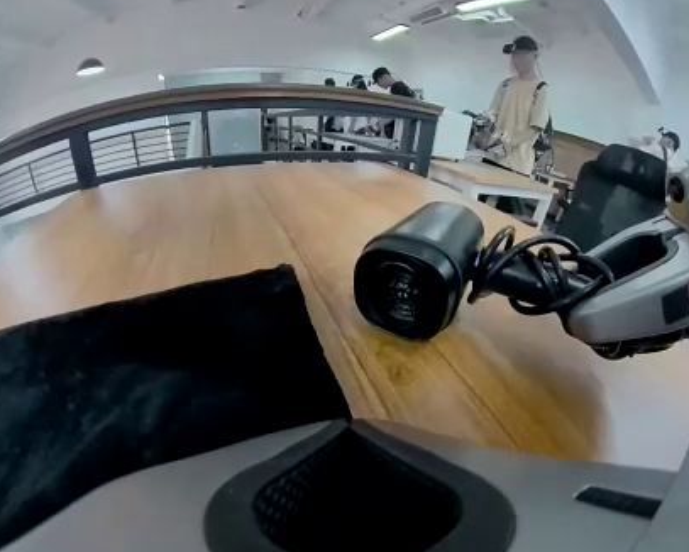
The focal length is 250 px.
Guess how far the spot at pixel column 254, row 136 is from the lens. (Unit: centimetres) Roughly 540.1 cm.
Tell me how far into the scene the spot at pixel column 402, row 375 sits, measured from the camera. (Unit: centimetres) Roughly 15.1 cm.
For this image, determine the depth of the spot at pixel column 503, row 131. (Unit: centimetres) Roughly 149.4 cm.
Which is further into the scene, the spot at pixel column 424, row 165 or the spot at pixel column 576, row 275? The spot at pixel column 424, row 165.
does the spot at pixel column 446, row 381 sit further than 30 cm away from the lens
Yes or no? No.
17 cm: is the spot at pixel column 324, row 261 farther than that from the camera? Yes or no? Yes.
If you stretched a string from the spot at pixel column 503, row 131 straight to the spot at pixel column 324, row 261, how long would it be (centimetres)? Roughly 193.8 cm.
